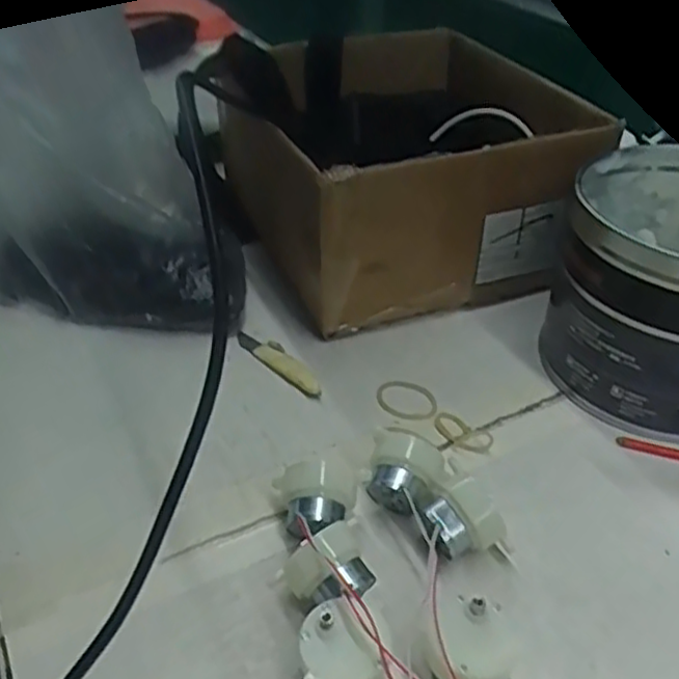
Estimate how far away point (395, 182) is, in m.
0.438
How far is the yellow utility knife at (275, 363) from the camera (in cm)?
41.1
